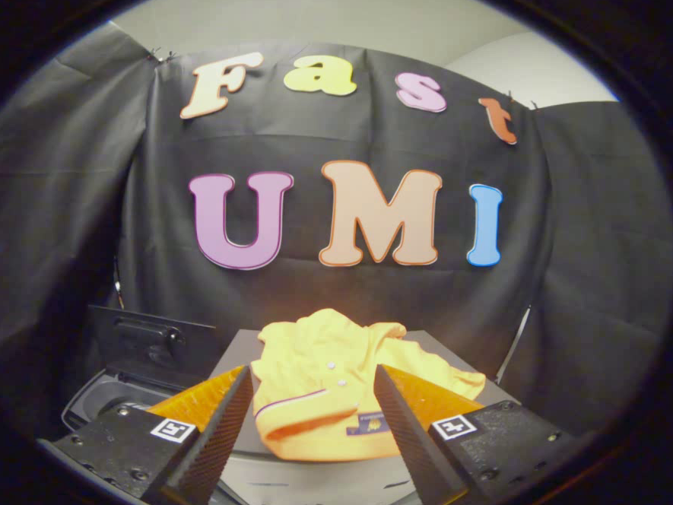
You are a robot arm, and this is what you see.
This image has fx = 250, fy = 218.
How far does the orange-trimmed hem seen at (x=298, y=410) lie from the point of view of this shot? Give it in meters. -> 0.162 meters, roughly.
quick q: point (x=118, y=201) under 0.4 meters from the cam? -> nope
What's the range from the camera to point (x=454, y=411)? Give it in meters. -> Close to 0.073 meters.
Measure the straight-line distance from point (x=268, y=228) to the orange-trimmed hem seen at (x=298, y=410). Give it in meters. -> Around 0.528 meters.
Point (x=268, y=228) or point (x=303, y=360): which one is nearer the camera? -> The closer one is point (x=303, y=360).
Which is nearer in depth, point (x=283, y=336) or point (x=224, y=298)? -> Point (x=283, y=336) is closer to the camera.
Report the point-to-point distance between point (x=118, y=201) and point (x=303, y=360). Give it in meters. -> They're about 0.721 meters apart.
